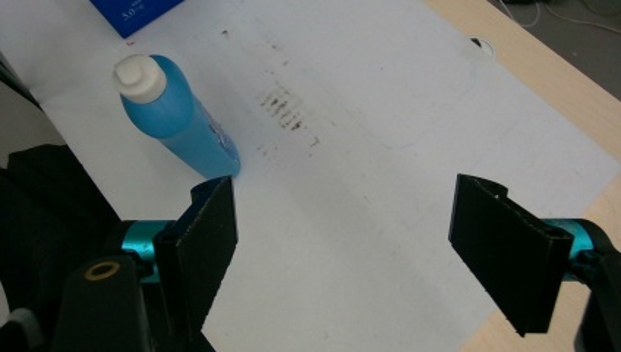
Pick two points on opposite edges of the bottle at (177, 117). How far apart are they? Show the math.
Real span ≈ 4.4 cm
Edges: (153, 135), (199, 102)
Span in the image = √((199 - 153)² + (135 - 102)²) = 57 px
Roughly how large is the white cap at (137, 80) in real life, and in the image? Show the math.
Real span ≈ 3.3 cm
Edges: (123, 95), (156, 62)
Span in the image = √((156 - 123)² + (95 - 62)²) = 47 px
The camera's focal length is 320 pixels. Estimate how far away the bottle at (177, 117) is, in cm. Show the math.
Distance = focal length × real span / span in the image = 320 × 4.4 / 57 = 24.7 cm
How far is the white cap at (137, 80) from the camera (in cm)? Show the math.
Distance = focal length × real span / span in the image = 320 × 3.3 / 47 = 22.5 cm
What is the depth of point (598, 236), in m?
0.071
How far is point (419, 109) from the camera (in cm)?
41.6
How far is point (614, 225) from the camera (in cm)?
37.4
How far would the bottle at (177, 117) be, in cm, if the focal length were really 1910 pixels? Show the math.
Distance = focal length × real span / span in the image = 1910 × 4.4 / 57 = 147.4 cm
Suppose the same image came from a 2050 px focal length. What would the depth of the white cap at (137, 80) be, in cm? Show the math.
Distance = focal length × real span / span in the image = 2050 × 3.3 / 47 = 143.9 cm
